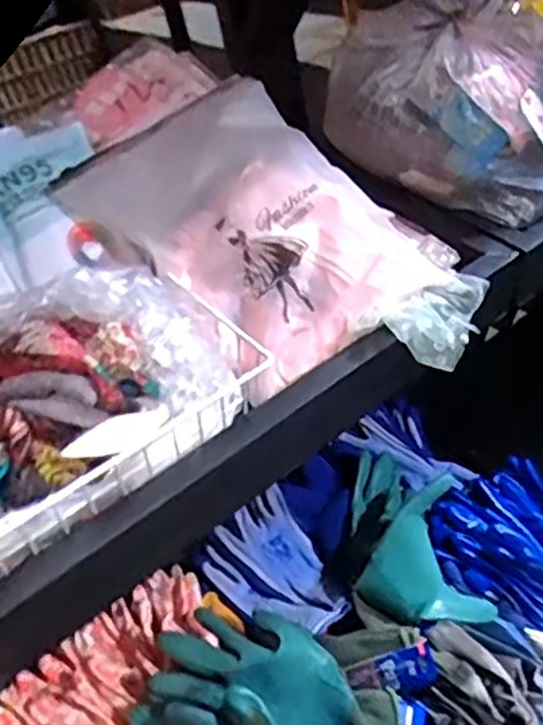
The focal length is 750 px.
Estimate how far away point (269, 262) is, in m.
0.649
